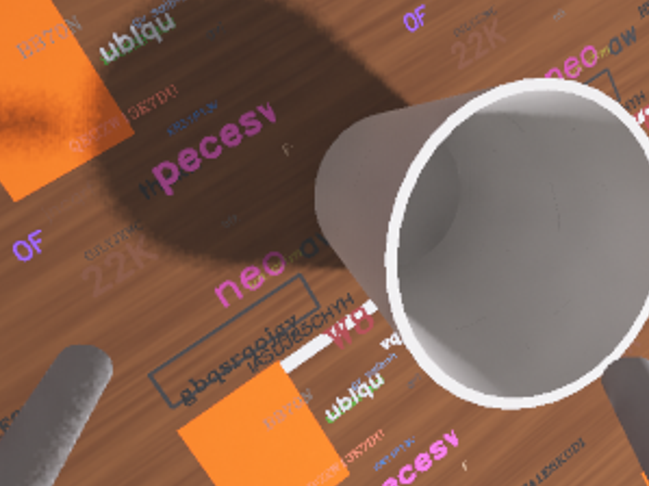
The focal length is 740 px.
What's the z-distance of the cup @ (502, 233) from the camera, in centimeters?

about 26.5 centimeters

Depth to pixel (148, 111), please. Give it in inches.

about 9.8 inches

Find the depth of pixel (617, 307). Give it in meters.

about 0.215 meters

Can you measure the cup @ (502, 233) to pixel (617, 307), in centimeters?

about 5.9 centimeters

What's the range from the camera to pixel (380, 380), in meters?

about 0.299 meters

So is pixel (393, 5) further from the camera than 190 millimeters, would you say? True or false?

true

